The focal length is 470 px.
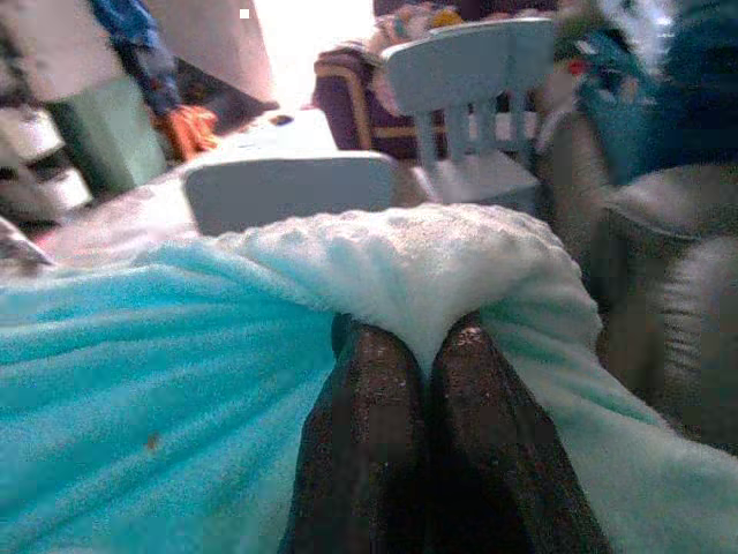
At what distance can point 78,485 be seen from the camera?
8.3 centimetres

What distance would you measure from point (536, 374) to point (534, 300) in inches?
0.64

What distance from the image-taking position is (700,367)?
41.8 cm

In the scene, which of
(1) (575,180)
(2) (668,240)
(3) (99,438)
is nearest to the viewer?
(3) (99,438)

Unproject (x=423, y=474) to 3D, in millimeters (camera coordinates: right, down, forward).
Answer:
(7, 26, 61)

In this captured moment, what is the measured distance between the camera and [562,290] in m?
0.115

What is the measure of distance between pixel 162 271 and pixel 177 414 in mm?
33

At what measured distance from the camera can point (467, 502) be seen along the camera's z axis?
0.060 meters

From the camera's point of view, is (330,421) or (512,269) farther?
(512,269)

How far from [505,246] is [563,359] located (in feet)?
0.107

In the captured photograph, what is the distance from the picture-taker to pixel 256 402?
3.87 inches

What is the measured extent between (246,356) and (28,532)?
46 mm

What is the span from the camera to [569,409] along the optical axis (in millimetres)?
96

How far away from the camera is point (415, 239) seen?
9.2 centimetres

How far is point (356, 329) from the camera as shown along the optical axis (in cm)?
8.1

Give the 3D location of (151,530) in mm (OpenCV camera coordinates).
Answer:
(-37, 44, 80)

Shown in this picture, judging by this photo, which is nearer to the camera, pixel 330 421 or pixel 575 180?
pixel 330 421

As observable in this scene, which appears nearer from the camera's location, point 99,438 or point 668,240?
point 99,438

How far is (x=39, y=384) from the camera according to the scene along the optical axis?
0.312 feet

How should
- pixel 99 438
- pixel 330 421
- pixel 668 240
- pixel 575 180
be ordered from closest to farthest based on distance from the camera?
pixel 330 421
pixel 99 438
pixel 668 240
pixel 575 180

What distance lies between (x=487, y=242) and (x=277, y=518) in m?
0.064

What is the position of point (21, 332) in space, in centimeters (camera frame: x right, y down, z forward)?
(-7.6, 1.3, 10.2)

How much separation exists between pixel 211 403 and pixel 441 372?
52 millimetres
